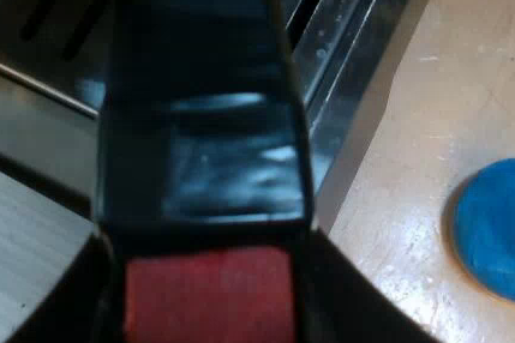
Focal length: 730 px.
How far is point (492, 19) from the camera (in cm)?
29.2
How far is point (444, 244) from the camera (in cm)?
26.5
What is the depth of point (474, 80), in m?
0.28
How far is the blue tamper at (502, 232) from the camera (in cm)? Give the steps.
True size ≈ 4.7 cm
Opposite edges: (502, 161), (502, 295)
Apparent size = 295 - 161 = 134 px
Distance = focal length · true size / apparent size = 730 · 4.7 / 134 = 25.6 cm
